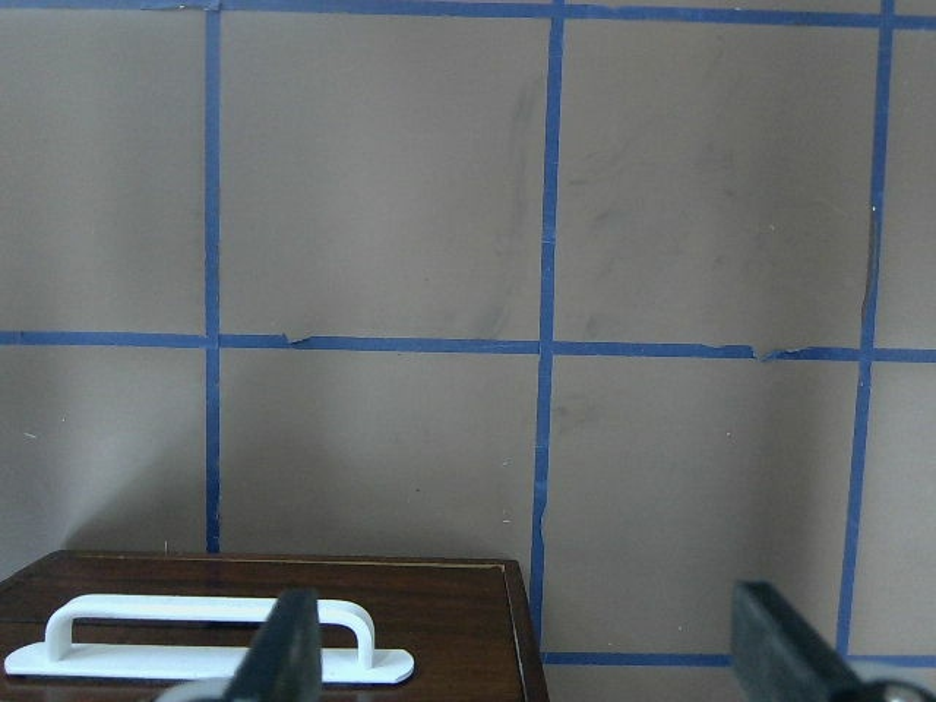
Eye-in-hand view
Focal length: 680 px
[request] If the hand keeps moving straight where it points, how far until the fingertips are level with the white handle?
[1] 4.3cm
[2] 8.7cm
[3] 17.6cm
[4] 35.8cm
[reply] [3] 17.6cm
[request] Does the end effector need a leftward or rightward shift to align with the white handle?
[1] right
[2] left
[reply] [2] left
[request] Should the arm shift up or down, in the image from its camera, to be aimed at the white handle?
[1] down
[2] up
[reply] [1] down
